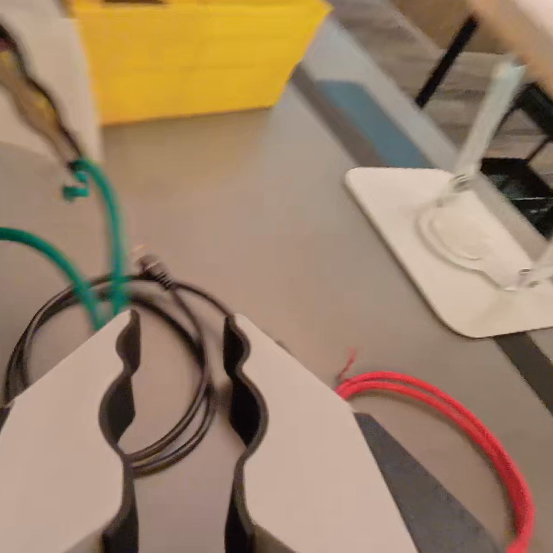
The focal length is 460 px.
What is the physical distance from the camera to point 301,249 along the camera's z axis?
43.8 centimetres

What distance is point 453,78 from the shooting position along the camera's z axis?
3.211 m

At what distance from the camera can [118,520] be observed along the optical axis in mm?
62

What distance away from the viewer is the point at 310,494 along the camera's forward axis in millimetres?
73

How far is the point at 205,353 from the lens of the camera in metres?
0.306

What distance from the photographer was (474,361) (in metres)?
0.420

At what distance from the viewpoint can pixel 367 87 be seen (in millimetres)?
730

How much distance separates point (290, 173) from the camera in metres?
0.516
